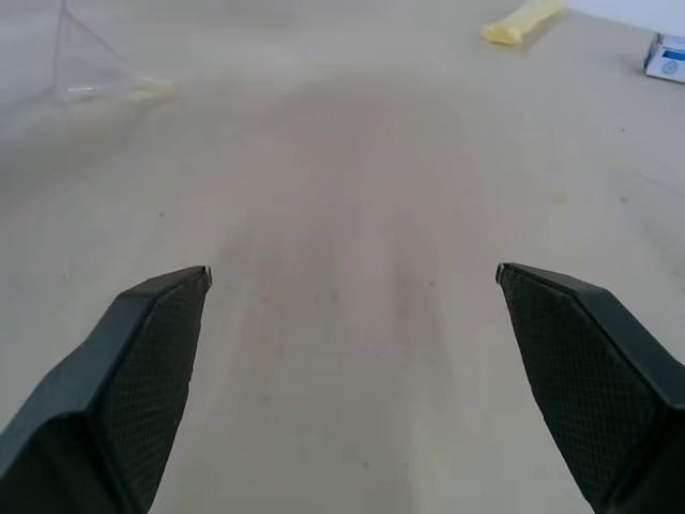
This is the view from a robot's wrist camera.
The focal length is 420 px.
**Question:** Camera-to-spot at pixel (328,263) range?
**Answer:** approximately 20.3 cm

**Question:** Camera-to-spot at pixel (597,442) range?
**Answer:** approximately 6.7 cm

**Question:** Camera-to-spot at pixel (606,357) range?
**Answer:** approximately 6.5 cm

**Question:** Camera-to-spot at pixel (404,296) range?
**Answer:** approximately 19.2 cm

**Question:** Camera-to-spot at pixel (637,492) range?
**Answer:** approximately 6.1 cm

